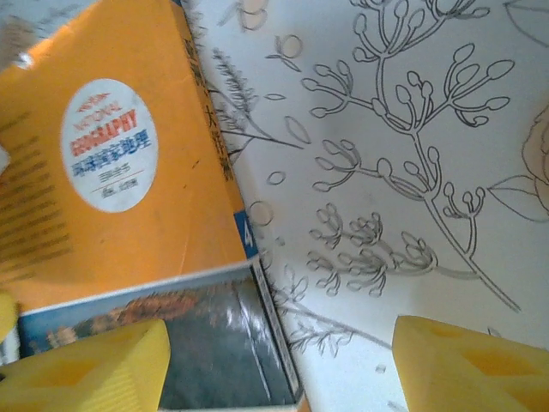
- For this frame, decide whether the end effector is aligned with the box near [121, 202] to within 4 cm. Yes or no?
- No.
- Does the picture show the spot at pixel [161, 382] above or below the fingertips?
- Below.
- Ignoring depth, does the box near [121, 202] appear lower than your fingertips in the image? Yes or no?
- No.
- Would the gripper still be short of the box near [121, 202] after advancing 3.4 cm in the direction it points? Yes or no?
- Yes.
